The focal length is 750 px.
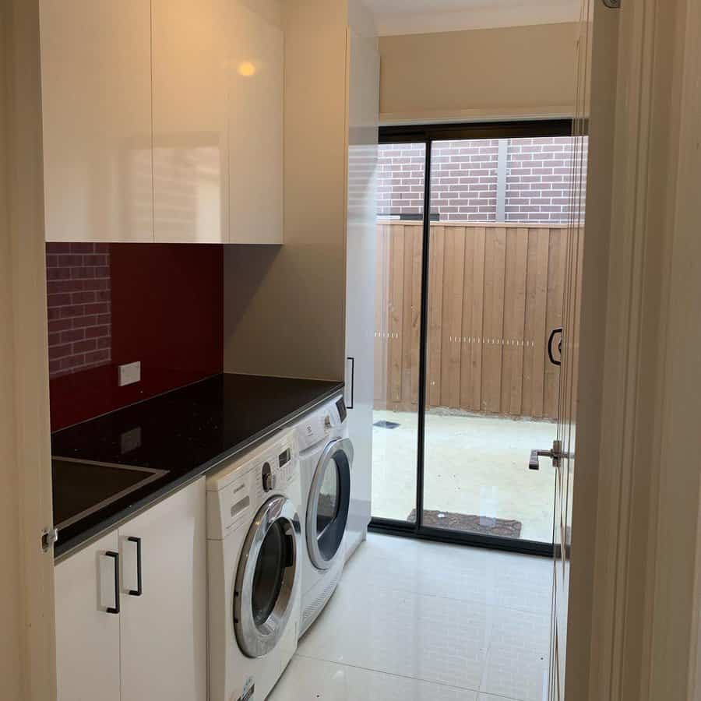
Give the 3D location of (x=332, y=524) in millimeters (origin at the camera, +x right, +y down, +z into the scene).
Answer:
(-74, 739, 3201)

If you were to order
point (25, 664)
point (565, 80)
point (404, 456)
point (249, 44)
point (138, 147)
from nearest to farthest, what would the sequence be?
1. point (25, 664)
2. point (138, 147)
3. point (249, 44)
4. point (565, 80)
5. point (404, 456)

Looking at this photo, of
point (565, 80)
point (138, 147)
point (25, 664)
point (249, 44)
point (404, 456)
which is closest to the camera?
point (25, 664)

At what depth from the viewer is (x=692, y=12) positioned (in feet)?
1.81

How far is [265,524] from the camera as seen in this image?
2357 millimetres

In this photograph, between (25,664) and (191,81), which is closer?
(25,664)

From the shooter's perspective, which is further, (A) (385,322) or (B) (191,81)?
(A) (385,322)

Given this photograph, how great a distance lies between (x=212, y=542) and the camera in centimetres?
213

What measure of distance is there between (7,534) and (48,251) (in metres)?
1.51

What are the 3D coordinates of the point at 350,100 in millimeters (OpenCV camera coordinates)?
(2, -1068, 3227)

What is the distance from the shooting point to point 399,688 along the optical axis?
2656 mm

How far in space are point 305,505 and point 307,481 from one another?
92 millimetres

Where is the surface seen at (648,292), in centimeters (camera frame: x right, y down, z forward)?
(23, -5, 59)

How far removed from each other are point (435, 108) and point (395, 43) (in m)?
0.37

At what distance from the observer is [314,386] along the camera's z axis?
3.29m

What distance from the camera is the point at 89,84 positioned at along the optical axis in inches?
74.4

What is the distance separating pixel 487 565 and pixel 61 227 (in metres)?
2.70

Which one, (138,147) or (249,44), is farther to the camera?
(249,44)

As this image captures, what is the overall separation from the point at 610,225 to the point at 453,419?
3.37 meters

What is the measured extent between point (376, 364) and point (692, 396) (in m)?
3.41

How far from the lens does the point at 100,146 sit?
6.43 feet

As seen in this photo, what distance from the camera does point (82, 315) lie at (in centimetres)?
251

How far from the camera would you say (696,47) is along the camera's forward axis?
0.55 metres
